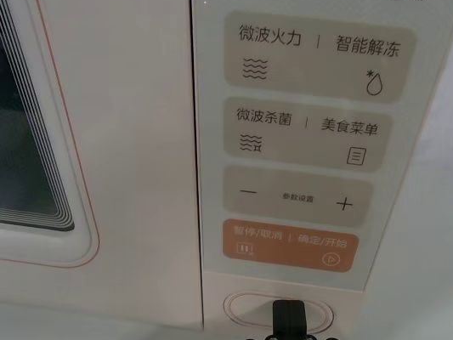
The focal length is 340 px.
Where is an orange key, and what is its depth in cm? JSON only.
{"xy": [289, 245], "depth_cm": 14.7}
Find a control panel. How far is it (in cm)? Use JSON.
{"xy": [319, 124], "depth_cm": 11.6}
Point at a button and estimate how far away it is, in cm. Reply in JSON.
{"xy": [247, 307], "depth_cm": 17.4}
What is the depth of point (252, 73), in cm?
10.9
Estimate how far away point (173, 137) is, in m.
0.125
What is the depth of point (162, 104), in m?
0.118
